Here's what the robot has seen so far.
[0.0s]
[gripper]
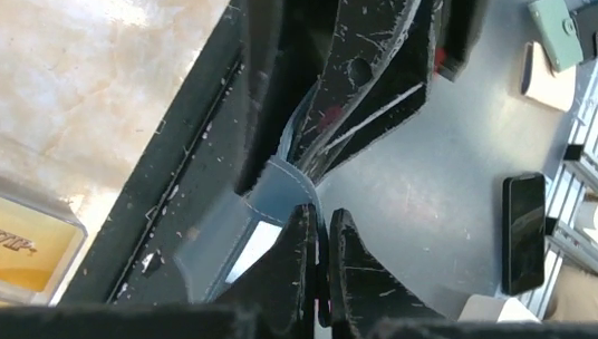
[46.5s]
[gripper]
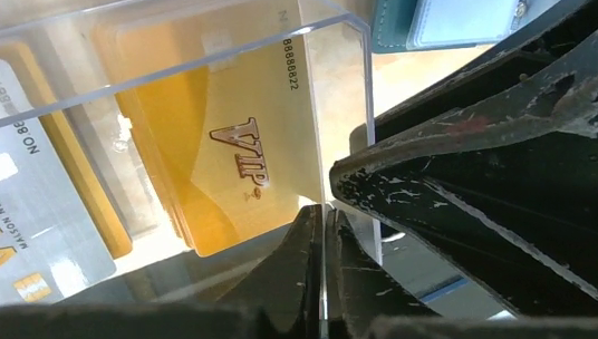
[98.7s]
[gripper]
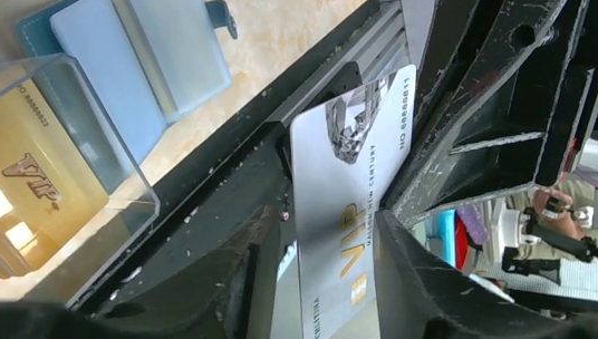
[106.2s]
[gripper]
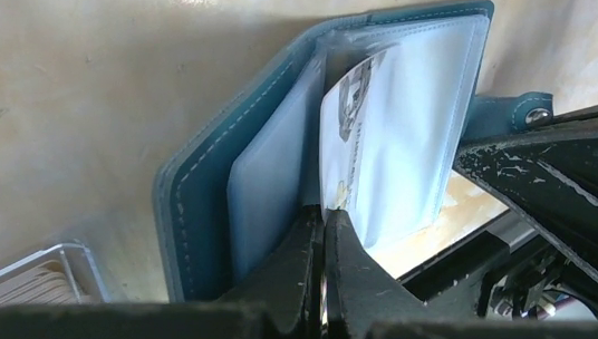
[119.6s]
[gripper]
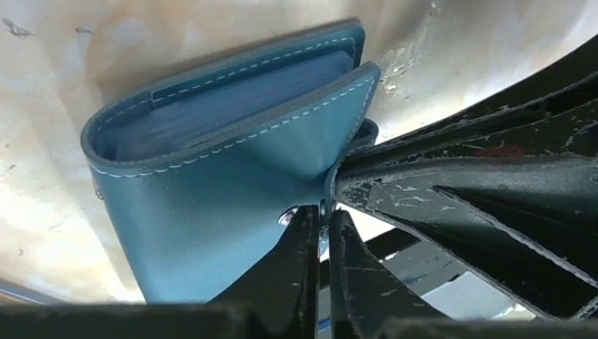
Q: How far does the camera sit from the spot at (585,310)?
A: approximately 0.127 m
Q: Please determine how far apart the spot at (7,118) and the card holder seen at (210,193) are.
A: approximately 0.047 m
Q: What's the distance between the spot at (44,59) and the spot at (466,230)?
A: approximately 0.119 m
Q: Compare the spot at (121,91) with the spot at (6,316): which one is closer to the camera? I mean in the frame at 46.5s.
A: the spot at (6,316)
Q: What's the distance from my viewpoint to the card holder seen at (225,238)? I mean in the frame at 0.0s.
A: approximately 0.173 m
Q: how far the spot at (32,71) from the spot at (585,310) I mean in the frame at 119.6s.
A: approximately 0.146 m
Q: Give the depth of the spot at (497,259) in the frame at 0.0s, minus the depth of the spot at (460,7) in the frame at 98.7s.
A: 0.481 m
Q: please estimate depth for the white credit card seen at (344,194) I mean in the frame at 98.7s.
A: approximately 0.142 m
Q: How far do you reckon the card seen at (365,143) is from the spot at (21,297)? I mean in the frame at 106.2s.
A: approximately 0.109 m
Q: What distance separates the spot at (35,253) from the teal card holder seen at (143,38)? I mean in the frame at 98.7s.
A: approximately 0.143 m
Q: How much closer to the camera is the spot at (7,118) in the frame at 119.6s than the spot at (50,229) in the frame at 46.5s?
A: 0.060 m
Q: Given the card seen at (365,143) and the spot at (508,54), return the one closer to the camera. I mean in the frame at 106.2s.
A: the card seen at (365,143)
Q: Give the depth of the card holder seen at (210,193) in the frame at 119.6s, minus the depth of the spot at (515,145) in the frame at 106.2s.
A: -0.060 m
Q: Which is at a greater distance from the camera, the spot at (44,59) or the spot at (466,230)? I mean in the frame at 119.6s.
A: the spot at (466,230)
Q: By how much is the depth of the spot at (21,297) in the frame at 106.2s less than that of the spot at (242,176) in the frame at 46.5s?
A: 0.048 m
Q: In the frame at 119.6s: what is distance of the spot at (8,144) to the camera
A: approximately 0.109 m
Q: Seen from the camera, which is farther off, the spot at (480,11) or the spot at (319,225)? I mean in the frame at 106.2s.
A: the spot at (480,11)
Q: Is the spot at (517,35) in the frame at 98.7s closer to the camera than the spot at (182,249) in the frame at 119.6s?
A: no
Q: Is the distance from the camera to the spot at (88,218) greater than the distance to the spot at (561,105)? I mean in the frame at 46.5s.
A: yes
